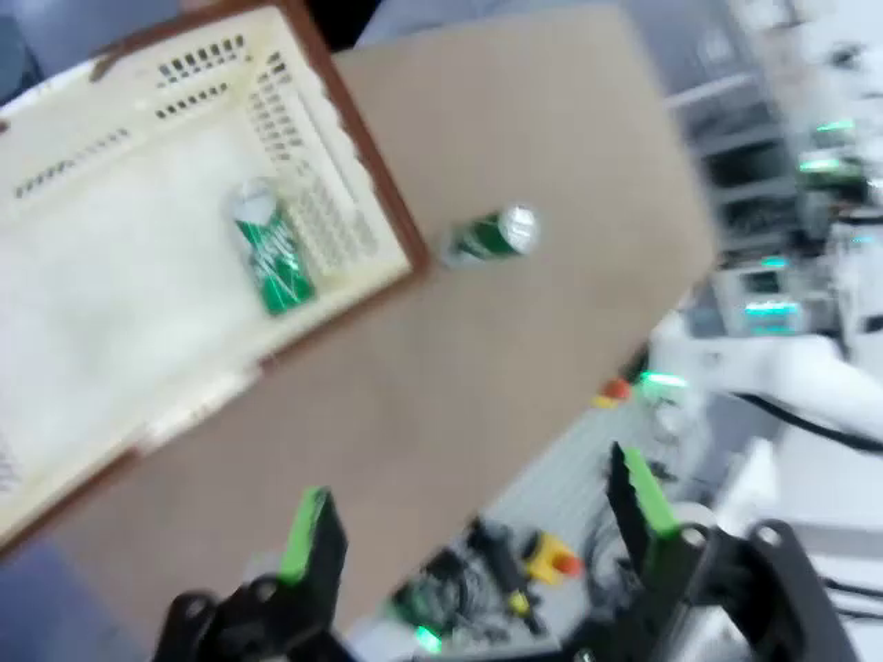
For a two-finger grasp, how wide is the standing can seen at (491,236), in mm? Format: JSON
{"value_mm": 50}

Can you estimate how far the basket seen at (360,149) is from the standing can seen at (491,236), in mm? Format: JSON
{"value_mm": 213}

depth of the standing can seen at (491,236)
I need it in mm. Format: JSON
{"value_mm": 516}

